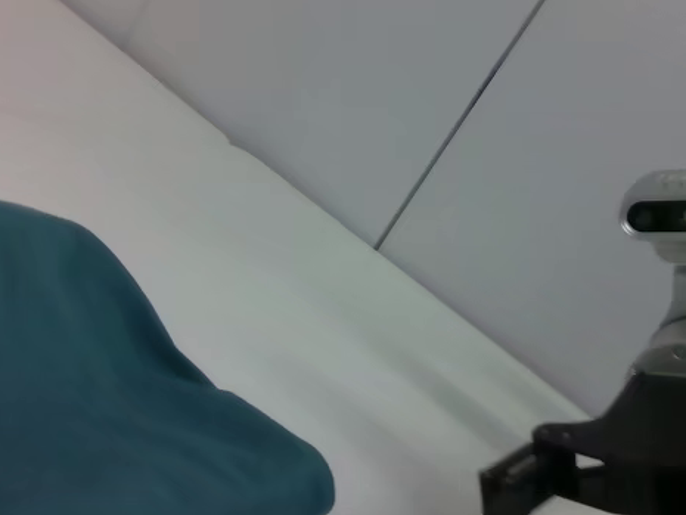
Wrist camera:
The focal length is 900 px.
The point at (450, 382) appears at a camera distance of 694 millimeters.
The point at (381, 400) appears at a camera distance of 587 millimeters.
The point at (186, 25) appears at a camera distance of 1001 millimeters.
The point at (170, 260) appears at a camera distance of 579 millimeters.
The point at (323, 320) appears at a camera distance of 651 millimeters.
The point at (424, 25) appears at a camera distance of 902 millimeters.
